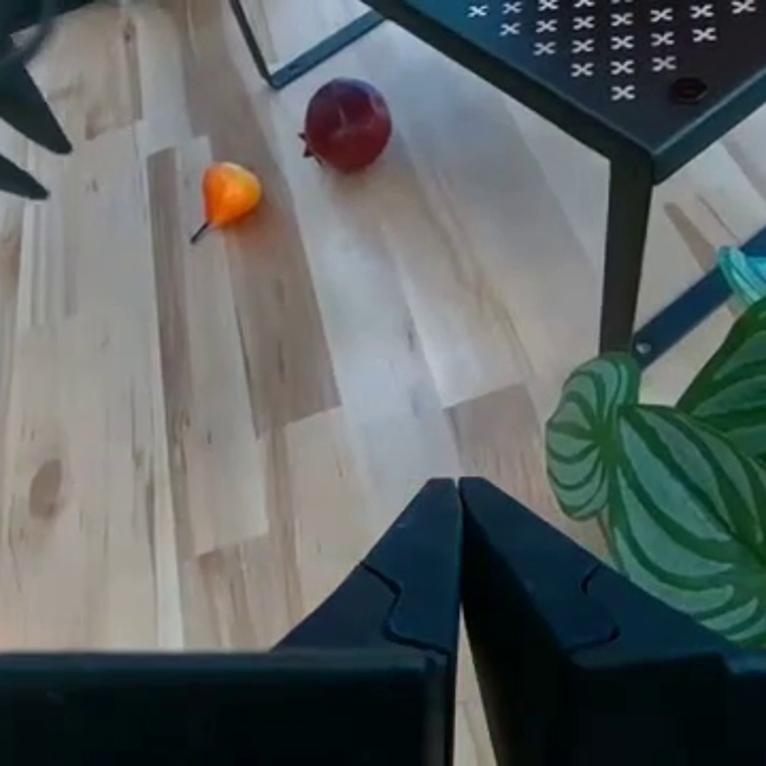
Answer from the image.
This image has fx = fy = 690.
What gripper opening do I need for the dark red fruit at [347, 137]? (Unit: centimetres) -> Roughly 4.5 centimetres.
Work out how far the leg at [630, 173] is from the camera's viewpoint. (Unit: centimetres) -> Its depth is about 19.4 centimetres.
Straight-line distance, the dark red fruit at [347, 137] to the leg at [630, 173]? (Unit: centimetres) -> That's roughly 21.9 centimetres.
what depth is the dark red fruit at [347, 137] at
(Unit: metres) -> 0.376 metres or so.
